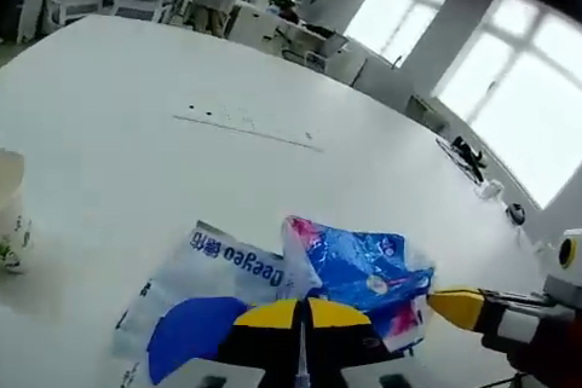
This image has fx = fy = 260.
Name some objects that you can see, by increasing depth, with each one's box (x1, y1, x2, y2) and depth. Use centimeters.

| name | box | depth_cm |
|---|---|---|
| white plastic packaging bag | [113, 221, 284, 359] | 20.7 |
| white office chair | [282, 34, 348, 74] | 288.4 |

